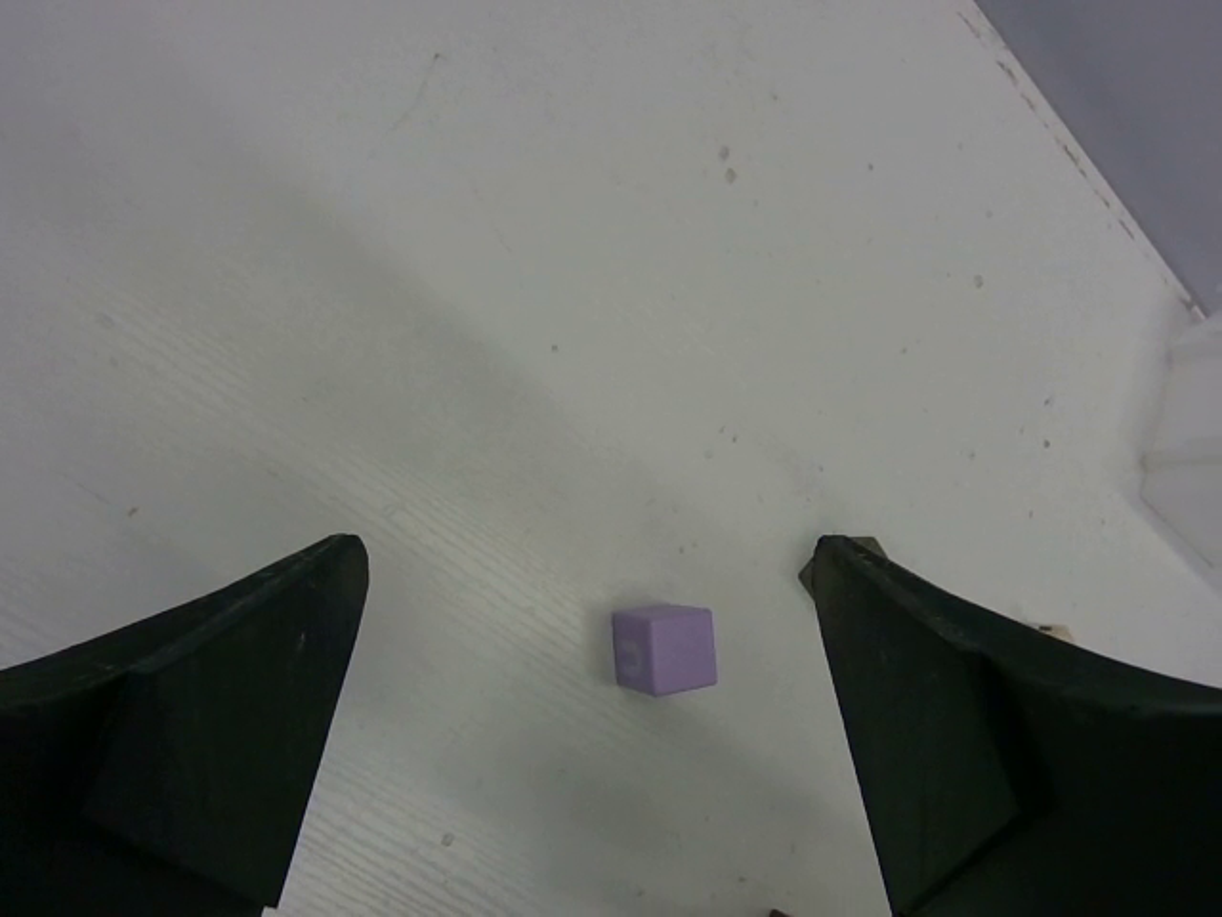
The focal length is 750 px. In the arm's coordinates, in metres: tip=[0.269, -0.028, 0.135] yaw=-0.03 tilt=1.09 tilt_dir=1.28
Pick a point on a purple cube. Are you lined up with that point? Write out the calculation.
Purple cube: at (663, 650)
Where the gripper would land if lowered vertically: (423, 596)
Error right in the image ≈ 0.085 m
Error up in the image ≈ -0.019 m
Image right, in the arm's axes = (cos(yaw), sin(yaw)) = (cos(-0.03), sin(-0.03)) = (1.000, -0.030)
Image up, in the arm's axes = (-sin(yaw), cos(yaw)) = (0.030, 1.000)
Move = error right × image right + error up × image up = 0.085 × (1.000, -0.030) + (-0.019) × (0.030, 1.000) = (0.084, -0.022) m
Target = tip + move = (0.269, -0.028) + (0.084, -0.022) = (0.353, -0.050) m
Distance to move = √(0.084² + (-0.022)²) = 0.087 m
Lined up (within 0.02 m)? 0.087 ≥ 0.02, so no
